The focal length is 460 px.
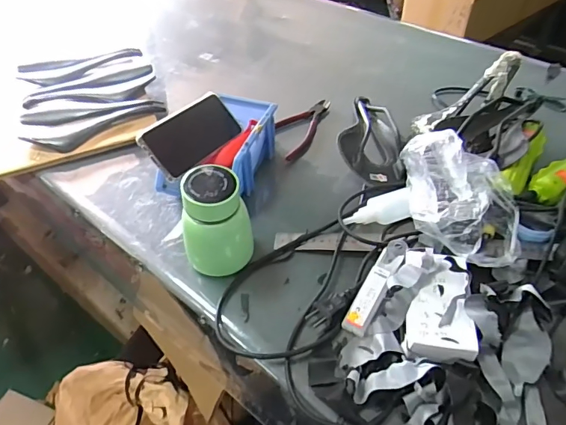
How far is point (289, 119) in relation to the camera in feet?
2.570

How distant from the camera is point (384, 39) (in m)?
1.019

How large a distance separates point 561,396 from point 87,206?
0.611 meters

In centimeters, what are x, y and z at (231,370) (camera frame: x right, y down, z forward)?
(-9.3, 28.3, 81.9)

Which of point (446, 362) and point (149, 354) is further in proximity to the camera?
point (149, 354)

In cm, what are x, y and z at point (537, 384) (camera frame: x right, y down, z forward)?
(24.5, 16.5, 44.8)

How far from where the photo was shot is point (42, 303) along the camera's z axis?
5.108 ft

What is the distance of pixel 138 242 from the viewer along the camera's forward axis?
59.6 centimetres

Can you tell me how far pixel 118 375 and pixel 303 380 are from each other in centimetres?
67.7

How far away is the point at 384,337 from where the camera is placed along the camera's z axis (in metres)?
0.489

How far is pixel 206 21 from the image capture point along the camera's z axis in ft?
3.610

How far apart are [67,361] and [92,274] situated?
0.308 metres

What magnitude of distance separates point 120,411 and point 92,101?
67.3 cm

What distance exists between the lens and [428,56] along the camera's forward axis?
3.080ft

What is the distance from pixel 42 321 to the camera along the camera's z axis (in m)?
1.509

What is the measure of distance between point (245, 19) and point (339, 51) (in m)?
0.271

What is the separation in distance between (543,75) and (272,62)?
0.514m

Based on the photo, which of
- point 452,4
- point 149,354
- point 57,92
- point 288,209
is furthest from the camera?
point 452,4

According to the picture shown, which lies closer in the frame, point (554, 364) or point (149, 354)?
point (554, 364)

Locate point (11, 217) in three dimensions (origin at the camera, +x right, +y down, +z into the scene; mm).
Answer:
(-957, 17, 1587)

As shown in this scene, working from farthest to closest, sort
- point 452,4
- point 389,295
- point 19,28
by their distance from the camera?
point 452,4
point 19,28
point 389,295

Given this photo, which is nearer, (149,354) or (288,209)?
(288,209)

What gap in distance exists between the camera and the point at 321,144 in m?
0.784
